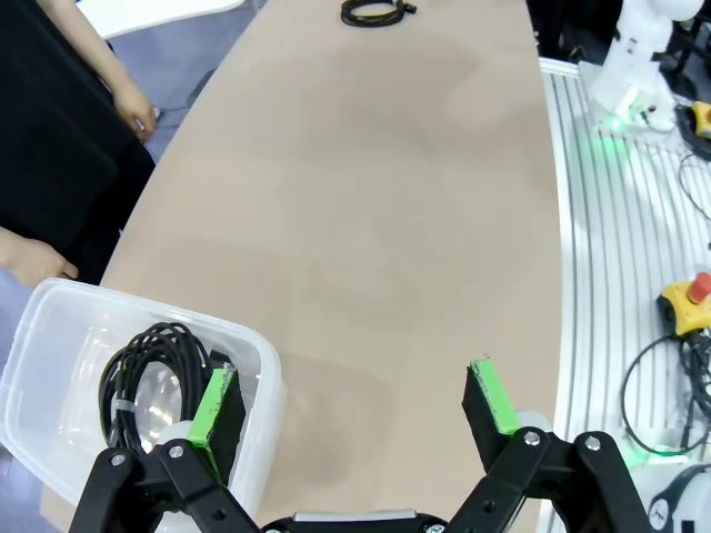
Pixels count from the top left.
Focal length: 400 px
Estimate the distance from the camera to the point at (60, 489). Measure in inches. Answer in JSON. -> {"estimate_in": 10.5}
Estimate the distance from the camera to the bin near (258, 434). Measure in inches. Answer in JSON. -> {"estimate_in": 11.2}
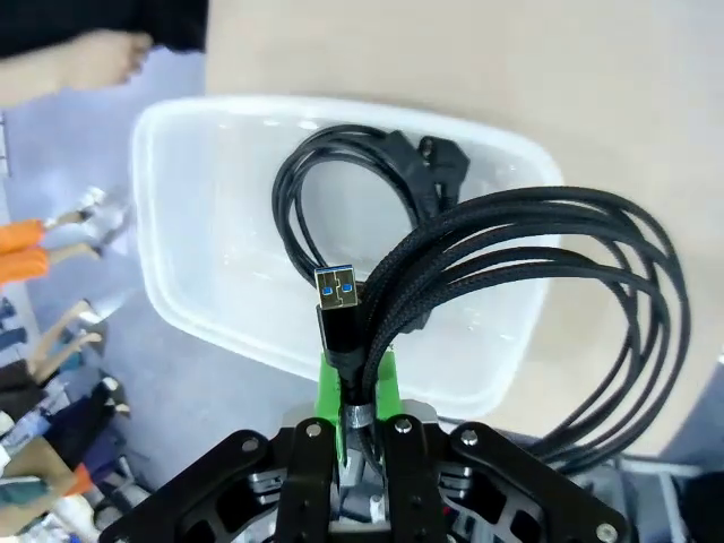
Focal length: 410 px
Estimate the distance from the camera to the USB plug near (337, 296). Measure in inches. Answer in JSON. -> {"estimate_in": 4.9}
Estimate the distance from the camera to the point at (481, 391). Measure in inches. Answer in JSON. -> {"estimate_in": 11.6}
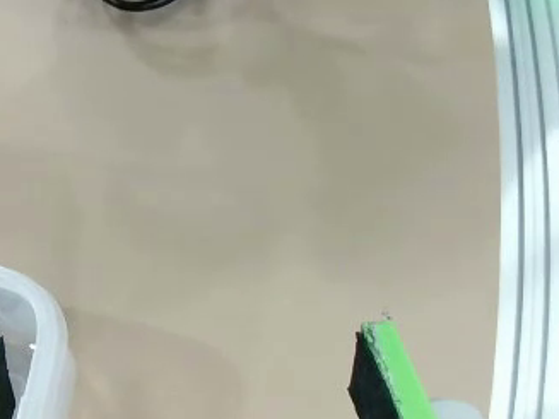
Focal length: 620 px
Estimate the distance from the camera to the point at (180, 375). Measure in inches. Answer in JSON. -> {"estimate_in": 15.6}
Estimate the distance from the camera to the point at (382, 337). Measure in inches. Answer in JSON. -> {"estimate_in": 5.2}
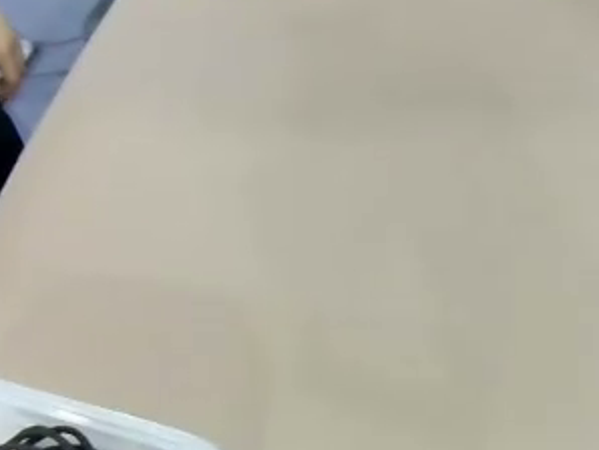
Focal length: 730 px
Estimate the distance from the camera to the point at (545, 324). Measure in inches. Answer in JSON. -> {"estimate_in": 17.0}
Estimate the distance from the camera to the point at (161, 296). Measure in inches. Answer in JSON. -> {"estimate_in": 19.9}
